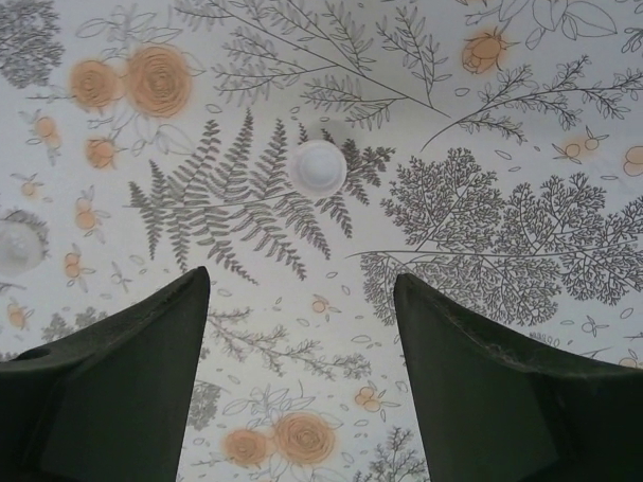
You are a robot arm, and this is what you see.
the white cap seen at <318, 167> lateral offset	Right 0.8cm.
distance camera to the white cap seen at <318, 167>	22.3cm.
